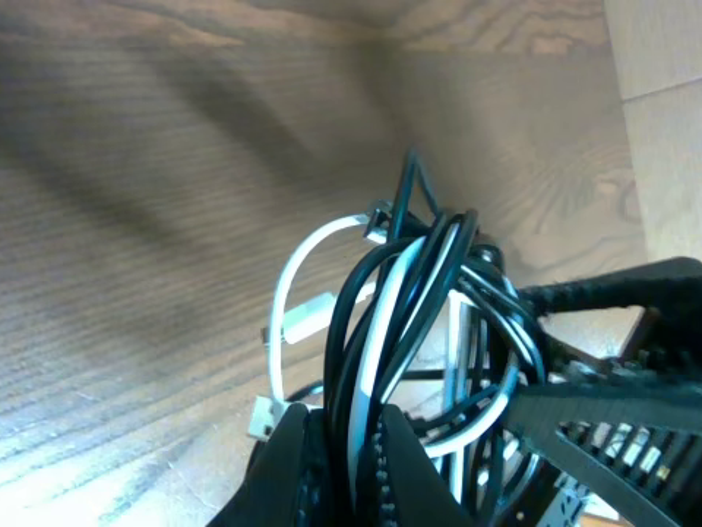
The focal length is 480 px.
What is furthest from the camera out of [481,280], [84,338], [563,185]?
[563,185]

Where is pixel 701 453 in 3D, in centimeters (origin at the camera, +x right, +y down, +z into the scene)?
(9.3, 5.0, 12.5)

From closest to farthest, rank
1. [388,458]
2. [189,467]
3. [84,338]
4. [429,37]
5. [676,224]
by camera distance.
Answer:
[388,458], [84,338], [189,467], [429,37], [676,224]

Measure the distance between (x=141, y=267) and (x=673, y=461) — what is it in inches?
8.09

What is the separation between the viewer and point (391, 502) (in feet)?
0.200

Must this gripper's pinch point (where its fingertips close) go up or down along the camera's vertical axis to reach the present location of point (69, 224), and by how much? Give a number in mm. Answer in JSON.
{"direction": "up", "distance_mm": 50}

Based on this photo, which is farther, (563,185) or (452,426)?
(563,185)

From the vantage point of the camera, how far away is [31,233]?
0.182 meters

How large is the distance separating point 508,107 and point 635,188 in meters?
0.398

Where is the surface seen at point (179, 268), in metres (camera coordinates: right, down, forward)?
(-0.081, 0.002, 0.222)

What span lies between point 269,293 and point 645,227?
28.08 inches

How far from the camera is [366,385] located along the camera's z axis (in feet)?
0.309

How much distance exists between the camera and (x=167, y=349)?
21.6cm

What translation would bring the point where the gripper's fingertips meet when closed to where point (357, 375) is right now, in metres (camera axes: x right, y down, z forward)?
(0.003, -0.011, 0.000)

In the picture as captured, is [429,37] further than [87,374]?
Yes

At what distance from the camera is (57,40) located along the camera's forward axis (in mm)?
192

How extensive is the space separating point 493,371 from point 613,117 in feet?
2.221

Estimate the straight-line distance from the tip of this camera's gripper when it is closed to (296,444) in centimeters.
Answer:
2.2

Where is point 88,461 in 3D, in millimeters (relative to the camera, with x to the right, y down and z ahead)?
(-107, 80, 190)

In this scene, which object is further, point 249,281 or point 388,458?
point 249,281

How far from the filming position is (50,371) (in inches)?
7.21

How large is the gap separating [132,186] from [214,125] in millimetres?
55

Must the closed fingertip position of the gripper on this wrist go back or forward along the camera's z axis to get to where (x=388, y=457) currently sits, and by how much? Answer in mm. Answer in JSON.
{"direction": "back", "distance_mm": 25}

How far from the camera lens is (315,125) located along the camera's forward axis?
287 mm

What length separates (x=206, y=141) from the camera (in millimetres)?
236

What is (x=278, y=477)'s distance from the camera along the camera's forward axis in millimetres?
65

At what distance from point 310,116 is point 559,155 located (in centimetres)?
36.1
